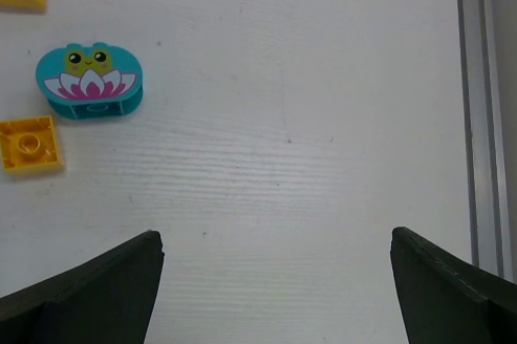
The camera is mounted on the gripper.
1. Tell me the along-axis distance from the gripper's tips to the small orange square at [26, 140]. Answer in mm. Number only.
108
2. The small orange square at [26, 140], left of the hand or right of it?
left
